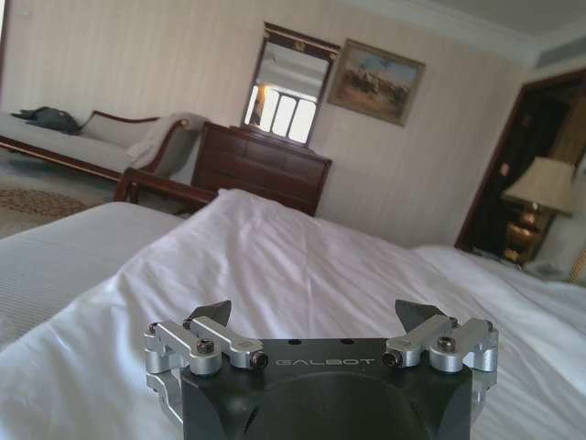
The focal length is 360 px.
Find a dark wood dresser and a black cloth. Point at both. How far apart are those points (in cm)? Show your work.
Dark wood dresser: pixel (236, 158), depth ~ 319.4 cm
Black cloth: pixel (49, 118), depth ~ 318.3 cm
Difference across the image ~ 170.4 cm
Depth difference = 319.4 - 318.3 = 1.1 cm
Distance = sqrt(difference across the image**2 + depth difference**2) = sqrt(170.4**2 + 1.1**2) = 170.4 cm
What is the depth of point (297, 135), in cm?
356.1
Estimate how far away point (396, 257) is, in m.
1.510
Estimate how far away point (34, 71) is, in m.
3.445
